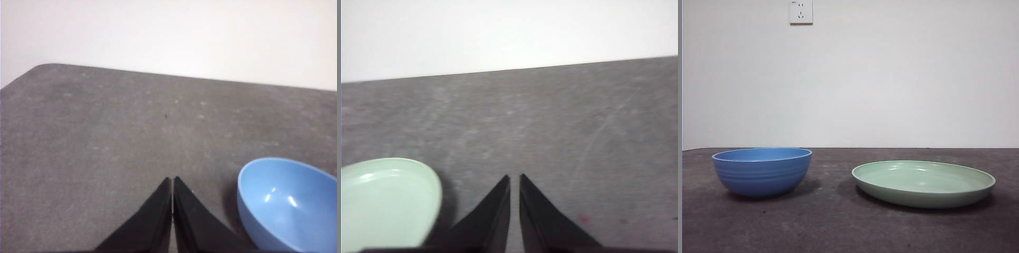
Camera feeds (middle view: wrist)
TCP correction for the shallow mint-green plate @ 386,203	left: 15.8 cm, down: 12.4 cm
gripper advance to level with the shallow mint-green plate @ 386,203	13.6 cm
